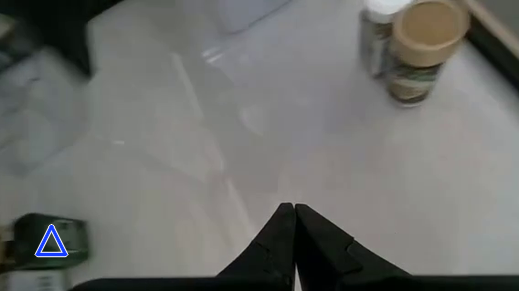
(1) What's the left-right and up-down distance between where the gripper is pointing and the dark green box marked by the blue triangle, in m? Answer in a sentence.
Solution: To face the dark green box marked by the blue triangle head-on, the hand should translate 0.266 m left and 0.150 m down.
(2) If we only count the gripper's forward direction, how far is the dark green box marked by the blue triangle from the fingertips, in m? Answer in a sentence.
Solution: Moving straight along its axis, the tool tip reaches the level of the dark green box marked by the blue triangle after 0.198 m.
